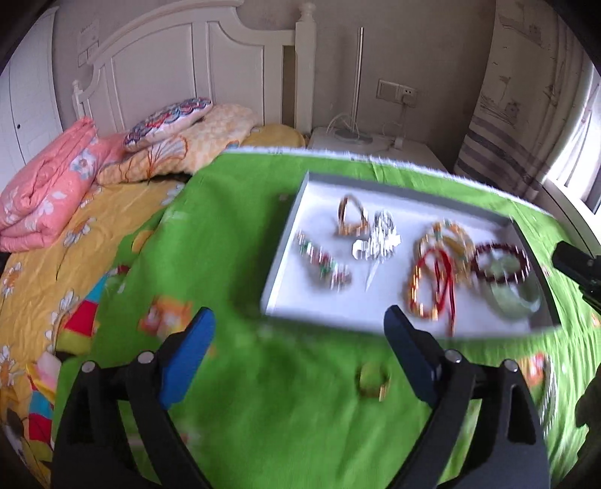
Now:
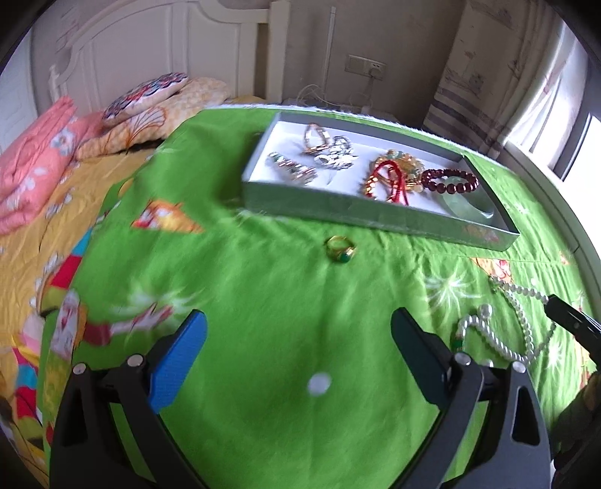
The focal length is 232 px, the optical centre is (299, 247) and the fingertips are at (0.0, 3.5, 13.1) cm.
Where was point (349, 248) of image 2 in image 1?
[382, 386]
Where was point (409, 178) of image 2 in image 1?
[458, 269]
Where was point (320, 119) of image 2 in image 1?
[357, 183]
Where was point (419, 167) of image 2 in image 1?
[468, 248]
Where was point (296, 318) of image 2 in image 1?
[315, 464]
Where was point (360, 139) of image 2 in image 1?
[402, 206]
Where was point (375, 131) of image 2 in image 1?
[419, 195]
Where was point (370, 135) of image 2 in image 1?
[414, 199]
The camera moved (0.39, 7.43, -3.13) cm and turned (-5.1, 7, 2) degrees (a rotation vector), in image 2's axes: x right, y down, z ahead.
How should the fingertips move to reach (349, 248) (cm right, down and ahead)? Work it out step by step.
Match in image 1: (382, 386)
Lens distortion: too large to triangulate
Depth by eye ≈ 16.5 cm
Right of the camera = (x - centre x) × depth / focal length = (349 - 299) × 16.5 / 232 = 3.6 cm
Down from the camera = (y - centre y) × depth / focal length = (248 - 247) × 16.5 / 232 = 0.1 cm
Offset = (right, down, depth) - fingertips = (3.6, 0.1, 16.5) - (0.0, 3.5, 13.1) = (3.6, -3.4, 3.4) cm
If I closed now, would that point be between the fingertips? no
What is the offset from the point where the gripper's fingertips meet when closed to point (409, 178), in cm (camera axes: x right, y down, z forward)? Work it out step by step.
Match in image 1: (458, 269)
Lens distortion: too large to triangulate
Depth by eye ≈ 23.0 cm
Right of the camera ≈ 12.2 cm
Down from the camera ≈ -7.7 cm
Offset = (right, down, depth) - fingertips = (12.2, -7.7, 23.0) - (0.0, 3.5, 13.1) = (12.2, -11.2, 9.9) cm
If I closed now, would that point be between the fingertips? no
